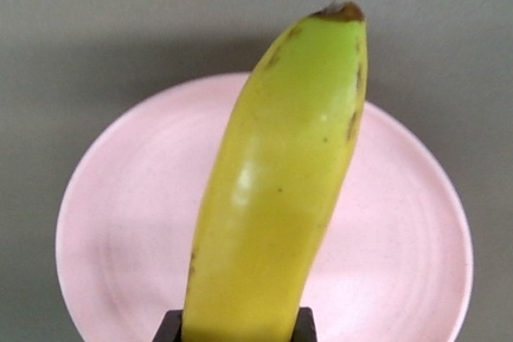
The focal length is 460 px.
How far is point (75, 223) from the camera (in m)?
0.222
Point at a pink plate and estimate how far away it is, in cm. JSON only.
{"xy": [388, 291], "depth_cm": 23.2}
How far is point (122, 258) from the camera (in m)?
0.239
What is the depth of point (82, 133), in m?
0.229
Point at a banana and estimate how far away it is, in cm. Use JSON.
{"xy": [287, 146], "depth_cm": 11.3}
